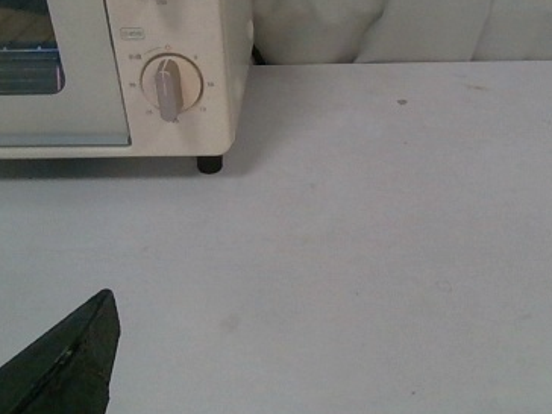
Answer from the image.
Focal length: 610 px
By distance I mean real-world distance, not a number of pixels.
The distance from the point at (426, 105) to the point at (31, 106) is 30.1 cm.
Comparing how far the point at (426, 105) and the point at (0, 307) are from the camera, the nearer is the point at (0, 307).
The point at (59, 122) has a depth from the camera of 37.4 cm.
